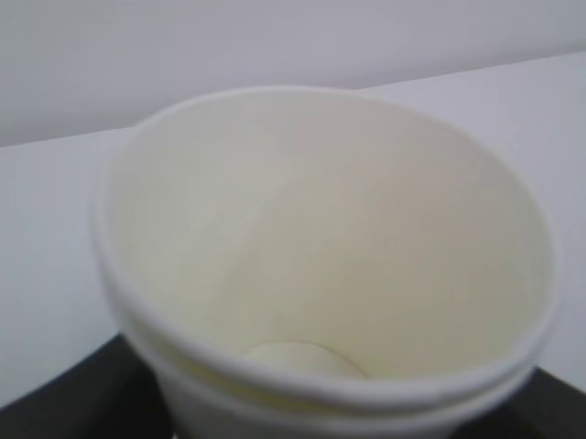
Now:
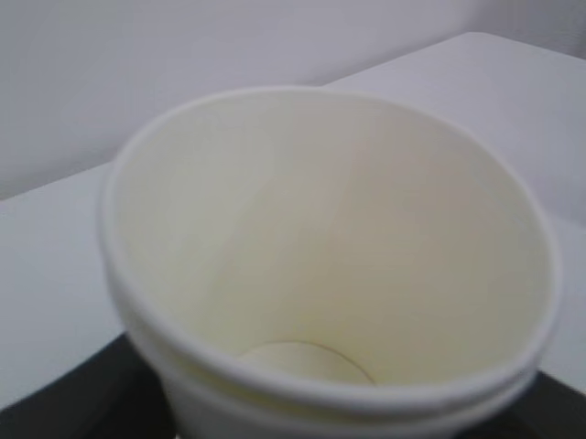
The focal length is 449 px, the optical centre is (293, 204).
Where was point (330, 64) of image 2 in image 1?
[525, 34]
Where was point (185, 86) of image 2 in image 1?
[359, 26]
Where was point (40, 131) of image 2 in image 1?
[199, 47]
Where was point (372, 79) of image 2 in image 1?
[575, 60]
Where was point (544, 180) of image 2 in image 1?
out of view
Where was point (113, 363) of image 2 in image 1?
on the gripper
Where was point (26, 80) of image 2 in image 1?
out of view
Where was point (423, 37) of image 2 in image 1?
out of view
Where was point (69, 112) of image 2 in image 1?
[232, 30]
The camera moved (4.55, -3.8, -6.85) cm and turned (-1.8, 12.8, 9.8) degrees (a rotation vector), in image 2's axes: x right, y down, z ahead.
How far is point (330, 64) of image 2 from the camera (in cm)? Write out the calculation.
Same point in image 1: (525, 34)
Lens distortion: small
With the camera's turn undone = (525, 34) rotated by (1.8, -12.8, -9.8) degrees = (382, 5)
Shift in y = 5 - 64 = -59 px
Pixels from centre = 5 - 204 = -199 px
Depth = (focal length * move down - pixels from centre * move ahead) / shift = (449 * (-3.8) - (-199) * (-6.85)) / (-59) = (-1706.2 - 1363.15) / (-59) = -3069.35 / (-59) = 52.0 cm
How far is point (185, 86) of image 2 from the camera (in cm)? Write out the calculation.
Same point in image 1: (359, 26)
Lens distortion: small
With the camera's turn undone = (359, 26) rotated by (1.8, -12.8, -9.8) degrees = (226, 9)
Shift in y = 9 - 86 = -77 px
Pixels from centre = 9 - 204 = -195 px
Depth = (focal length * move down - pixels from centre * move ahead) / shift = (449 * (-3.8) - (-195) * (-6.85)) / (-77) = (-1706.2 - 1335.75) / (-77) = -3041.95 / (-77) = 39.5 cm
